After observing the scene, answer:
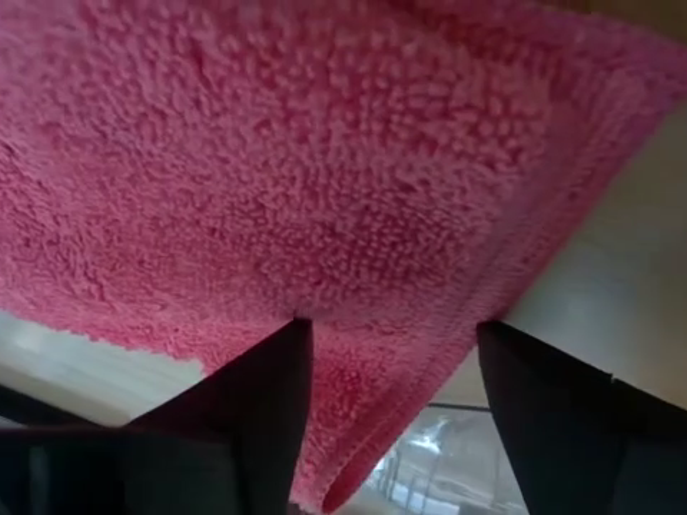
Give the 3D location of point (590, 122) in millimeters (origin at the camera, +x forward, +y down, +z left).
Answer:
(60, -18, -33)

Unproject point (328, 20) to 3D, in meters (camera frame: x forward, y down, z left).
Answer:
(0.061, -0.031, 0.002)

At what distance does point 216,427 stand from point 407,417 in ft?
0.243

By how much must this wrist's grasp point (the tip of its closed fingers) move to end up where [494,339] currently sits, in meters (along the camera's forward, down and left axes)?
(-0.015, -0.003, -0.016)

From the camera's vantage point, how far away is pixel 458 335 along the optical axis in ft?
0.327

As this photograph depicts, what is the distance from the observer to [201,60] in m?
0.070

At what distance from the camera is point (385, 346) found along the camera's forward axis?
0.352 feet

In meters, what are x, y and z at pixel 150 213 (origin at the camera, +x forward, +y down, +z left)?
(0.097, -0.009, 0.039)

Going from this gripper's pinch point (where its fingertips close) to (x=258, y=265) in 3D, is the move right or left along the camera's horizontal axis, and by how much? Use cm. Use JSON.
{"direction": "left", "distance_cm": 3.3}

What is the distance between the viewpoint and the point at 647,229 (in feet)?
0.225

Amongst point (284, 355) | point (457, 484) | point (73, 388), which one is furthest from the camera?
point (73, 388)

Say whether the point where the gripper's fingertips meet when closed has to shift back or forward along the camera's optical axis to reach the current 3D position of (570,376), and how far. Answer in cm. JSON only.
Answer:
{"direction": "back", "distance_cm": 3.7}

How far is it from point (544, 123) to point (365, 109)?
2.5cm

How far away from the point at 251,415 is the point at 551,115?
2.26 inches

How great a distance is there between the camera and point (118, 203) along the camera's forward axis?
0.318ft

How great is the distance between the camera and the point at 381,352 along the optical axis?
0.109 metres

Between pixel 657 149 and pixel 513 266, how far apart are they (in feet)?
0.099

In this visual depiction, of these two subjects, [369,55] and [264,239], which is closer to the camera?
[369,55]

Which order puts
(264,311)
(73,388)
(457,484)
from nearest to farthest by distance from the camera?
1. (264,311)
2. (457,484)
3. (73,388)

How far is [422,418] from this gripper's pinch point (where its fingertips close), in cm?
4.1

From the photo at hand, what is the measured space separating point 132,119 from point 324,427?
0.298ft

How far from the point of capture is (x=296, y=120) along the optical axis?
2.85 inches

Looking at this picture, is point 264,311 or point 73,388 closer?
point 264,311

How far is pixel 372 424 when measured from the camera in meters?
0.125

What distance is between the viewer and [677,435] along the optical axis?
0.054 m

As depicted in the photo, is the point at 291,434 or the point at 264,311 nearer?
the point at 291,434

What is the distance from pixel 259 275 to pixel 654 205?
7.4 centimetres
